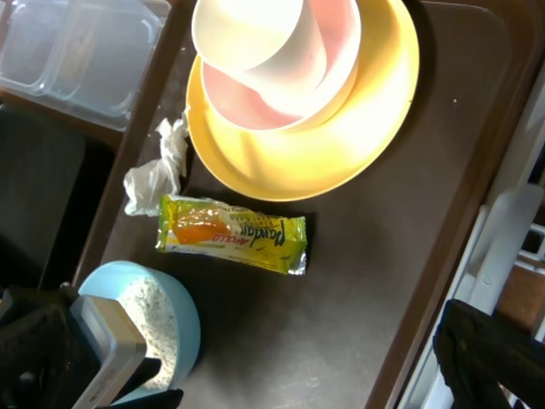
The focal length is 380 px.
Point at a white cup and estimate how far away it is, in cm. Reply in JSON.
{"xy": [255, 26], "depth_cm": 23.1}
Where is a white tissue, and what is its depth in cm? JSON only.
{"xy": [151, 180], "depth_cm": 32.5}
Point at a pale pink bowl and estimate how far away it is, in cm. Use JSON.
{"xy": [255, 112], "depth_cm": 29.3}
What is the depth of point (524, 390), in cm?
6.7
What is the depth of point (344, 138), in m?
0.274
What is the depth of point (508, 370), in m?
0.070
